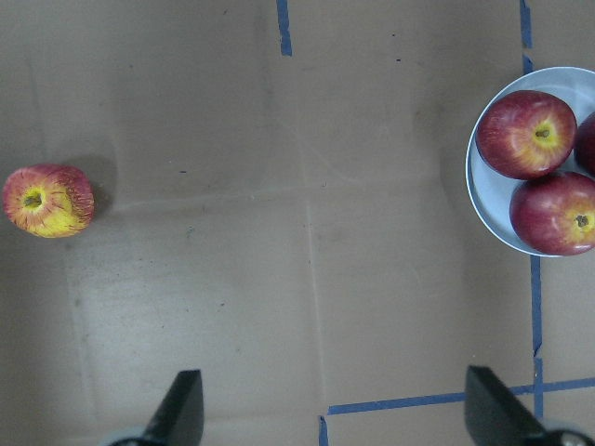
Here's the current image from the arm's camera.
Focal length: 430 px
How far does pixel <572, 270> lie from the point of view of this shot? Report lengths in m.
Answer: ~0.454 m
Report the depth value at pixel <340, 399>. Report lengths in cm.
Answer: ~46.8 cm
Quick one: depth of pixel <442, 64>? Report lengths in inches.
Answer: ~16.7 in
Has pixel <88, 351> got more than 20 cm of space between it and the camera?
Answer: yes
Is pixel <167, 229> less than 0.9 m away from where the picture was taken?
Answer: yes
